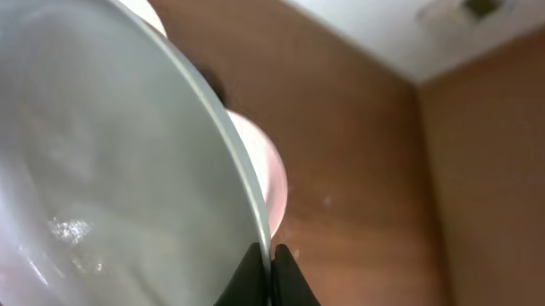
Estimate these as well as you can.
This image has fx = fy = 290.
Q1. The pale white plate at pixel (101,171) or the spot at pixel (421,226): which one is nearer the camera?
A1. The pale white plate at pixel (101,171)

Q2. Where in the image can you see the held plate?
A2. (118,153)

